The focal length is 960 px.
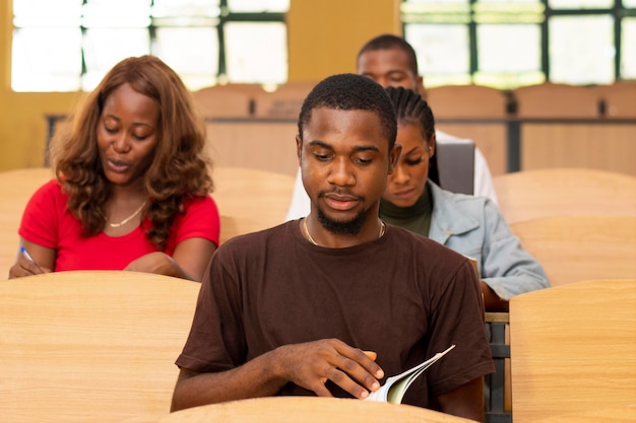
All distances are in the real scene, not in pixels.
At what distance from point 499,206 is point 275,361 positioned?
6.34 feet

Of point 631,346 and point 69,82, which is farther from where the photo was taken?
point 69,82

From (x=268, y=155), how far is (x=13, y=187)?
219cm

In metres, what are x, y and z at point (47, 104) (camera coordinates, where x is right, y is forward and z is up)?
(-2.36, 8.41, 0.93)

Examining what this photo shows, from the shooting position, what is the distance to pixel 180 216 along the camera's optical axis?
2658 millimetres

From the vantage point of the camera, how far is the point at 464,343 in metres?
1.68

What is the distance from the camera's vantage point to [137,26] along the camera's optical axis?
846 cm

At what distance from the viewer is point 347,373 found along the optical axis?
5.00ft

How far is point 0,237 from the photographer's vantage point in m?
3.01

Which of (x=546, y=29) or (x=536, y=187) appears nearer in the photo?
(x=536, y=187)

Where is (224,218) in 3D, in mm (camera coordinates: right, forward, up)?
(-291, 2982, -22)

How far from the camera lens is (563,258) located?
8.67ft

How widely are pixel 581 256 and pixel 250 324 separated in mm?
1240

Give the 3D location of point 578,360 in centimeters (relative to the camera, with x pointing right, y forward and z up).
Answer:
(51, 189, -29)

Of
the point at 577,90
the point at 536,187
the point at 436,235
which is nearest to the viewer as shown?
the point at 436,235

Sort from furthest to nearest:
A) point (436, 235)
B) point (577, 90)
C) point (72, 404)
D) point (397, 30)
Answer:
point (397, 30), point (577, 90), point (436, 235), point (72, 404)

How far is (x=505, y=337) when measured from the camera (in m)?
1.96

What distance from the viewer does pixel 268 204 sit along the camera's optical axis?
10.6 ft

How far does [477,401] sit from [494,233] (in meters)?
0.89

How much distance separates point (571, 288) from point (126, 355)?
89 centimetres

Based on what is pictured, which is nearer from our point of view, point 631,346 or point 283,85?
point 631,346

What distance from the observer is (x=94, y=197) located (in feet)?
8.71

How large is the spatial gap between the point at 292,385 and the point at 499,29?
7085 millimetres
